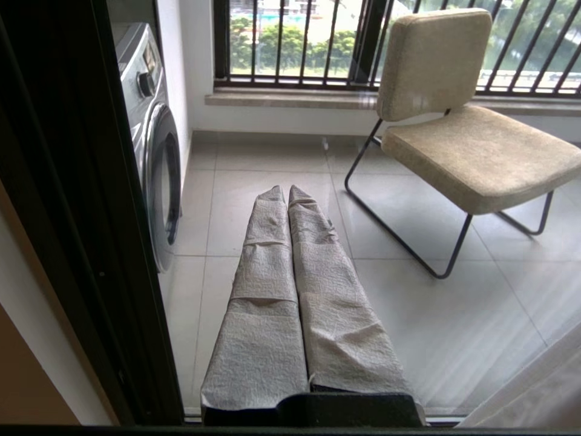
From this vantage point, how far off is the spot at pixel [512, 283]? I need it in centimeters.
157.9 cm
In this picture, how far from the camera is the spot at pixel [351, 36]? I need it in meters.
1.915 m
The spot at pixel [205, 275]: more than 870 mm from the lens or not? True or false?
true
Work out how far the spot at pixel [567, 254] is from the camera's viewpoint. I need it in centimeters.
172.1 cm
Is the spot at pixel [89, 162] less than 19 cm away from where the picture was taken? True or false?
false
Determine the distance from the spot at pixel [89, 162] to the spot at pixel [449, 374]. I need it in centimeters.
125.5 cm
